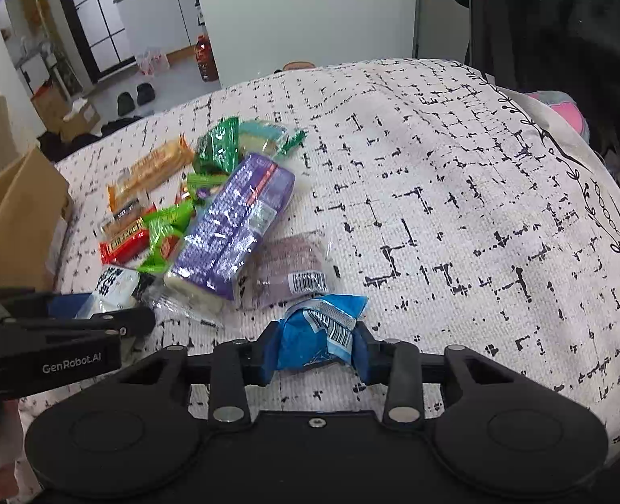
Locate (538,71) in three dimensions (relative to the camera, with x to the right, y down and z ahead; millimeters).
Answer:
(266, -214, 223)

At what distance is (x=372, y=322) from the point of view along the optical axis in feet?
0.550

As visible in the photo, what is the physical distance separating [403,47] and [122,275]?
147.8 cm

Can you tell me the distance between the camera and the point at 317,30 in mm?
1027

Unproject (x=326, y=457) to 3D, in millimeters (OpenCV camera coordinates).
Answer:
(3, 37, 45)

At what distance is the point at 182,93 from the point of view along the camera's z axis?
1.423 meters

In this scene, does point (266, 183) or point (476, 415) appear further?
point (266, 183)

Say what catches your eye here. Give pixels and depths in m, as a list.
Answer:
- white cloth (469, 185): 0.188 m
- crumpled blue packet (317, 333): 0.127 m

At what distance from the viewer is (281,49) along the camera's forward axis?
42.72 inches

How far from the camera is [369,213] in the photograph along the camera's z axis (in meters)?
0.212

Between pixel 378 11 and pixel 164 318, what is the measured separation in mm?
1398

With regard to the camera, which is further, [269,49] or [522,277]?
[269,49]

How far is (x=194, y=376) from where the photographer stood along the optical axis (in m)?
0.084

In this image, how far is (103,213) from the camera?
0.874 feet

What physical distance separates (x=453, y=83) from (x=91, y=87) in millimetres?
3246

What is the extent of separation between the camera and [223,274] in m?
0.165

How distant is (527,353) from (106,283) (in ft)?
0.892
